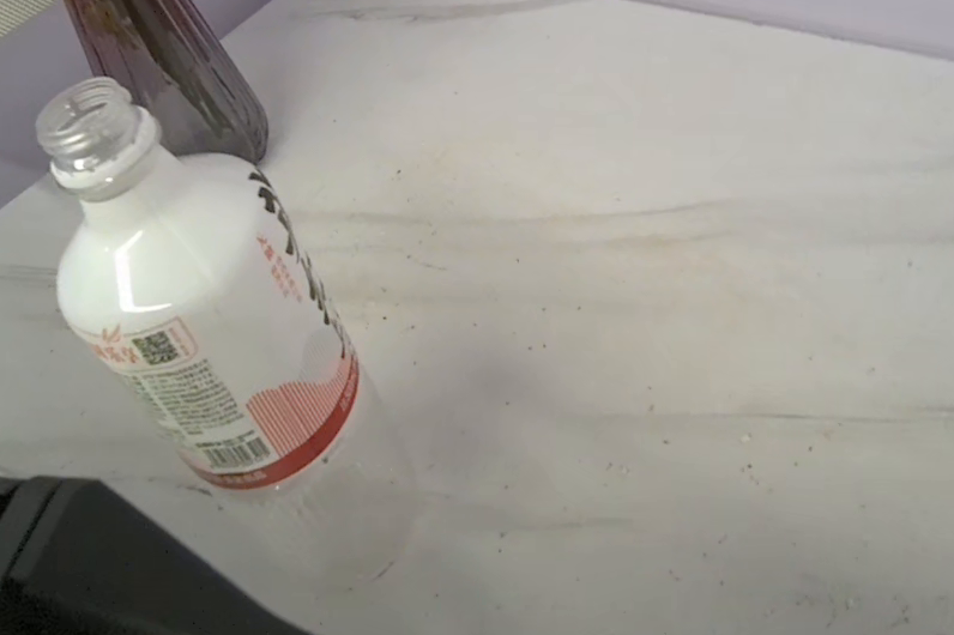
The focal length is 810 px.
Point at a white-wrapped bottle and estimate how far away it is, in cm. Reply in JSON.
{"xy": [189, 288], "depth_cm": 23.2}
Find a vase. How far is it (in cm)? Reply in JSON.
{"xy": [149, 42], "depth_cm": 51.3}
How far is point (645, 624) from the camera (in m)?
0.31
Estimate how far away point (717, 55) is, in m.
0.53
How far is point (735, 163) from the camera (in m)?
0.46
